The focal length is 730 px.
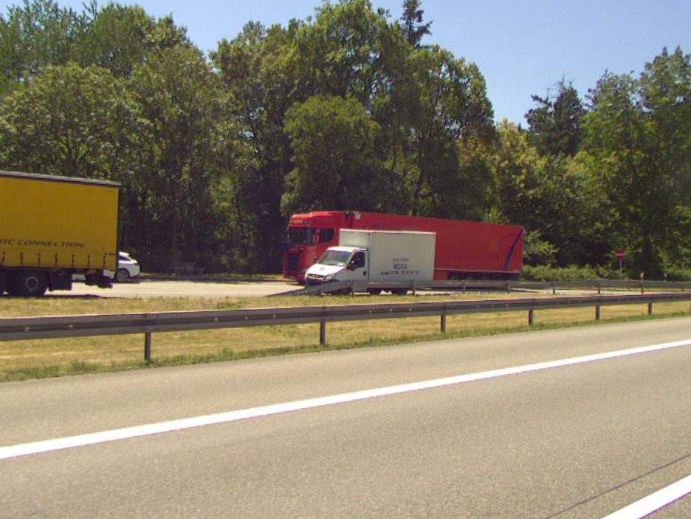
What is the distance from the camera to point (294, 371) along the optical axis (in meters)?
10.2

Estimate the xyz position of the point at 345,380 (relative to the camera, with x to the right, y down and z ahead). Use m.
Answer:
(-0.02, 1.50, 9.51)

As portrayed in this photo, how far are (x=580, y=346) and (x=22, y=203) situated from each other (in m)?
16.9

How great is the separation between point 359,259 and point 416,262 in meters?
3.40

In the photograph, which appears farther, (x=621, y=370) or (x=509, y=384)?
(x=621, y=370)

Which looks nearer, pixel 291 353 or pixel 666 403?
pixel 666 403

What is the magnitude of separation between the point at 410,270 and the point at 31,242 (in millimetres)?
17554

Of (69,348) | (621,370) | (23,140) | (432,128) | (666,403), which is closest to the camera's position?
(666,403)

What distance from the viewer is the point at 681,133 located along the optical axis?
72678mm

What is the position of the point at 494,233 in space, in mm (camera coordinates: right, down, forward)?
(9058, -1534, 46638)

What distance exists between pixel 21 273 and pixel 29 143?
50.8ft

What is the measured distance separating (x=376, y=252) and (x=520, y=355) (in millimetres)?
20101

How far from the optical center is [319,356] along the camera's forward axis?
39.2 ft

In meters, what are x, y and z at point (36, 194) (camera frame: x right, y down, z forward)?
(-9.88, -2.02, 22.52)

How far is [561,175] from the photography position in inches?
2974

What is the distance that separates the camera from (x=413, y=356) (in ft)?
39.6

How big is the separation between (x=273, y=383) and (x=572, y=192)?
69.5 meters

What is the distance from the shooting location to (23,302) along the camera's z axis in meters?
19.4

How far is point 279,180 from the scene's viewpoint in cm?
5422

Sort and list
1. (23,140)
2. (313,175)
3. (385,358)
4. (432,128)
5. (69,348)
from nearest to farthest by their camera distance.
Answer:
1. (385,358)
2. (69,348)
3. (23,140)
4. (313,175)
5. (432,128)

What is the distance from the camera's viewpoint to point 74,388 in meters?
8.40

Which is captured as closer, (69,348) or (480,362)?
(480,362)

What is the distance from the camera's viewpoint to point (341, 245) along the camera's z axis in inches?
1277
